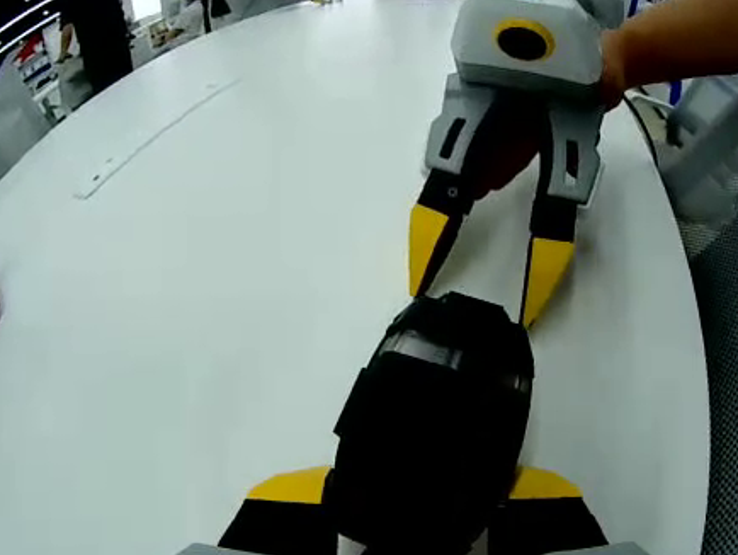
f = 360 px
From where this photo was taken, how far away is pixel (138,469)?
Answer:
It's 0.152 m away.
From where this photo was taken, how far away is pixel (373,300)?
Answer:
It's 0.209 m away.
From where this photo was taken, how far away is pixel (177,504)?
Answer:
It's 0.141 m away.
